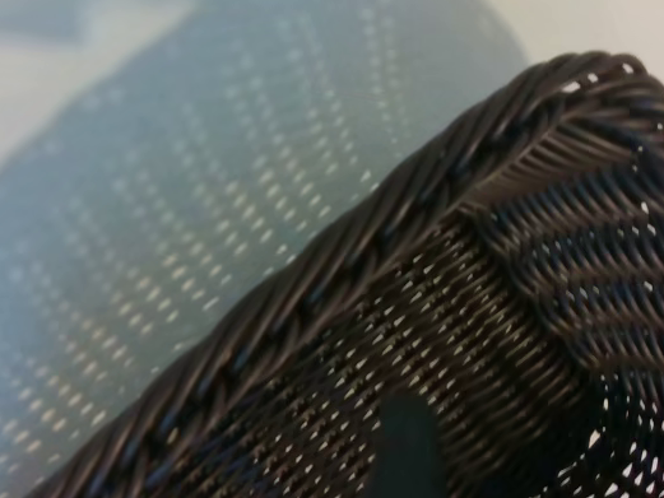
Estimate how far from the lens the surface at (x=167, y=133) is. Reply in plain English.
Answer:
248 millimetres, roughly.
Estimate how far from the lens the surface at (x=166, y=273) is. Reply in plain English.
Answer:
256 millimetres, roughly.
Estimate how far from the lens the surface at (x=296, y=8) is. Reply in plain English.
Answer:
257 millimetres, roughly.
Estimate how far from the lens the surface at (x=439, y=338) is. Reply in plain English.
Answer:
289 millimetres, roughly.
